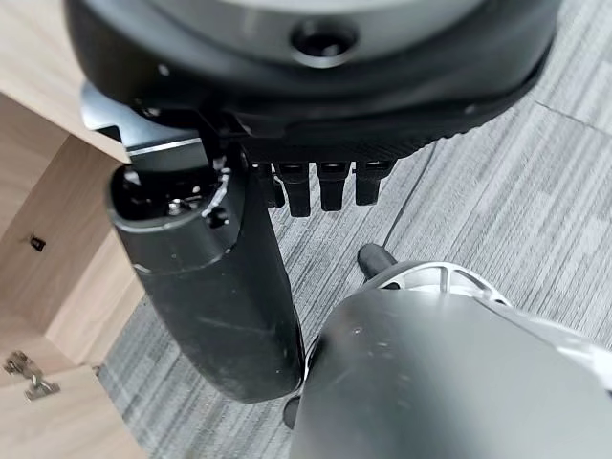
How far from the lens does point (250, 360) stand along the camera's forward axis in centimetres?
7.4

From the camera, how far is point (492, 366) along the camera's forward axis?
84 mm

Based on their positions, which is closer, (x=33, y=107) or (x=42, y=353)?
(x=33, y=107)

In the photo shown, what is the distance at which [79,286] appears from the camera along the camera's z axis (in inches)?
20.55

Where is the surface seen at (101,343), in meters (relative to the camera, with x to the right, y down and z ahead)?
(-0.404, 0.213, 0.584)

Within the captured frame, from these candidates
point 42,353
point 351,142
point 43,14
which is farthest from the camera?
point 42,353

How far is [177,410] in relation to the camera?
22.81 inches

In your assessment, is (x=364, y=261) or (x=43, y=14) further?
(x=364, y=261)

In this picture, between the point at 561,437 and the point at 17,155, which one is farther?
the point at 17,155

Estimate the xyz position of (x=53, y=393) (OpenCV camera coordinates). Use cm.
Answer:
(-44.0, 27.5, 50.8)

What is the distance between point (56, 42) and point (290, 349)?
381 millimetres

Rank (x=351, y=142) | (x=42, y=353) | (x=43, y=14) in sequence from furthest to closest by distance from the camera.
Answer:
(x=42, y=353), (x=43, y=14), (x=351, y=142)

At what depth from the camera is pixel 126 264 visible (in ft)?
1.759

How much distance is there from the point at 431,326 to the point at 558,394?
0.119ft

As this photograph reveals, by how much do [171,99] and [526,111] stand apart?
75.4 centimetres

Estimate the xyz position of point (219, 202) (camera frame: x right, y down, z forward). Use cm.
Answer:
(-1.5, -0.6, 5.3)

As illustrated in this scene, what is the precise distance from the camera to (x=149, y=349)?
603mm

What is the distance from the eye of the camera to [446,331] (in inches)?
3.93

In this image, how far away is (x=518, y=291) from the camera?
0.536 meters

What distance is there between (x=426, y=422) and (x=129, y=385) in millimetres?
702

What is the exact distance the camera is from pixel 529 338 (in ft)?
0.324

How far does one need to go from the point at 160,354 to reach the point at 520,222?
75.9cm

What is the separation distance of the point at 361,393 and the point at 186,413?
633 millimetres
